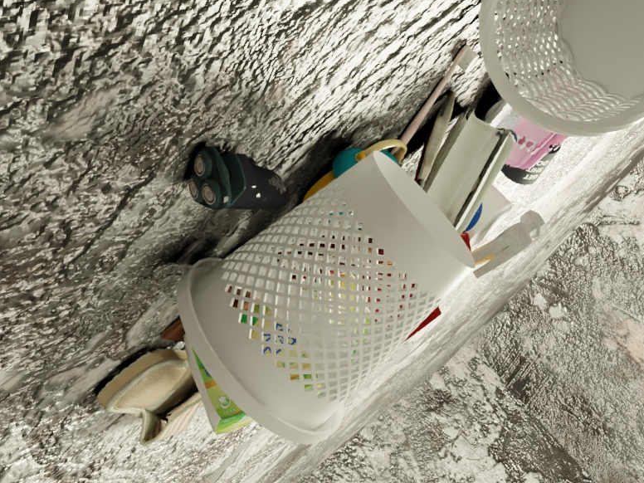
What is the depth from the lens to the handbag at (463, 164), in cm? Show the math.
Edges: (510, 131), (456, 230)
Actual size parallel to the image plane ≈ 13.7 cm
Size in the image = √((510 − 456)² + (230 − 131)²) = 113 px
Focal length ≈ 760 px
Distance = focal length × actual size ÷ size in the image = 760 × 13.7 ÷ 113 = 92.1 cm
